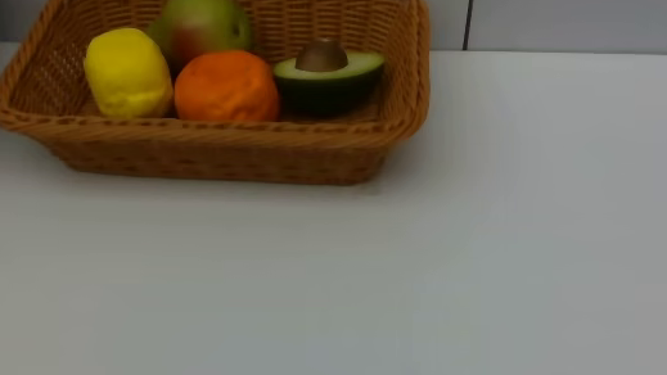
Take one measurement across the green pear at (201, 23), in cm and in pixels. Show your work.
Actual span ≈ 7.0 cm
Edge pixels: (155, 39), (242, 10)
Span in pixels = √((242 - 155)² + (39 - 10)²) = 92 px
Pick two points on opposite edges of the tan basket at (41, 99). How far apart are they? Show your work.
Actual span ≈ 29.4 cm
Edge pixels: (3, 75), (429, 85)
Span in pixels = √((429 - 3)² + (85 - 75)²) = 426 px
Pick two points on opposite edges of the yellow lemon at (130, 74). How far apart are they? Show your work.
Actual span ≈ 5.7 cm
Edge pixels: (88, 82), (168, 67)
Span in pixels = √((168 - 88)² + (82 - 67)²) = 81 px
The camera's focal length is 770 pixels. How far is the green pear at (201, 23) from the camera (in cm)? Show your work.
Distance from the camera = focal length × actual span / span in pixels = 770 × 7.0 / 92 = 58.6 cm
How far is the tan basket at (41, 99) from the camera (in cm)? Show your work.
Distance from the camera = focal length × actual span / span in pixels = 770 × 29.4 / 426 = 53.1 cm
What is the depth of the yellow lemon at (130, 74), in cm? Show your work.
Distance from the camera = focal length × actual span / span in pixels = 770 × 5.7 / 81 = 54.2 cm
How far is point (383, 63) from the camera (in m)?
0.589
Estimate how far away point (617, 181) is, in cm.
55.4
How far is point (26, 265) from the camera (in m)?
0.522
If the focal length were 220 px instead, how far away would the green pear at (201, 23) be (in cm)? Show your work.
Distance from the camera = focal length × actual span / span in pixels = 220 × 7.0 / 92 = 16.7 cm
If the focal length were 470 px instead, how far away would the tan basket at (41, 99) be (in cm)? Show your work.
Distance from the camera = focal length × actual span / span in pixels = 470 × 29.4 / 426 = 32.4 cm
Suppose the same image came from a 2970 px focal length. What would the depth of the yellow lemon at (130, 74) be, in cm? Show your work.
Distance from the camera = focal length × actual span / span in pixels = 2970 × 5.7 / 81 = 209.0 cm
